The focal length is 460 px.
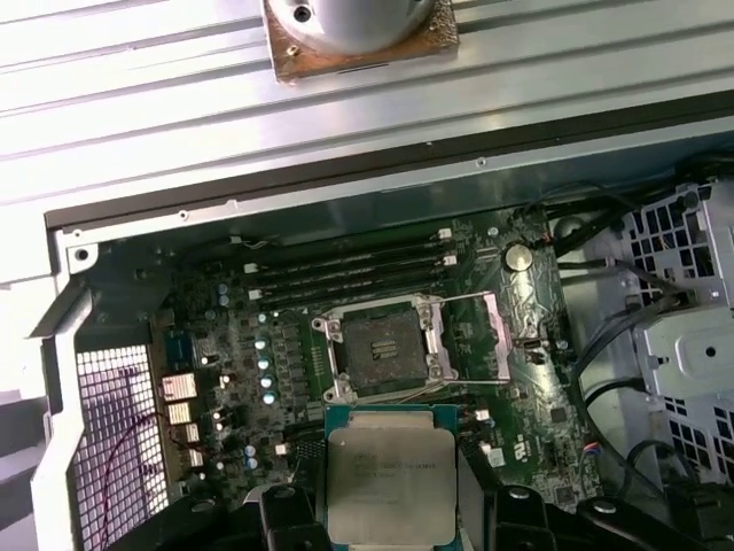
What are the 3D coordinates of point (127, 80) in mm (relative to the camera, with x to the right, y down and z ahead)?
(-203, -171, 387)

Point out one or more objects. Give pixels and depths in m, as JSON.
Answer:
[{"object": "cpu cover", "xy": [476, 335], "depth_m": 0.348}]

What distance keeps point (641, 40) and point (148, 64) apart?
0.416 meters

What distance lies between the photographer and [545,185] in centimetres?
30.8

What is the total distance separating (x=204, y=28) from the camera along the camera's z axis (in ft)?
1.276

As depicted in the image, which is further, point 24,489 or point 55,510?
point 24,489

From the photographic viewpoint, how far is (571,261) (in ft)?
1.207

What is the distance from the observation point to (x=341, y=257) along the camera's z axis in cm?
35.2

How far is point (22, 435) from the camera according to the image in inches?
13.53

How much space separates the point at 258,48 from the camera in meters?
0.386

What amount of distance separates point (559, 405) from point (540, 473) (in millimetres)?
52

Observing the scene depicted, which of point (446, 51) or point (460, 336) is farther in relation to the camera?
point (446, 51)

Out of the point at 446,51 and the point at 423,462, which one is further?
the point at 446,51

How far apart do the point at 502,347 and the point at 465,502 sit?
224 millimetres

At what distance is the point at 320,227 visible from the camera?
33.0cm

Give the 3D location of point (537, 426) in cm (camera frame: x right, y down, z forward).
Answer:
(13.1, 11.0, 34.2)

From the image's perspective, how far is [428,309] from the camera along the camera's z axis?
0.343m

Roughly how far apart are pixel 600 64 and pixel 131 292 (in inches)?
15.54
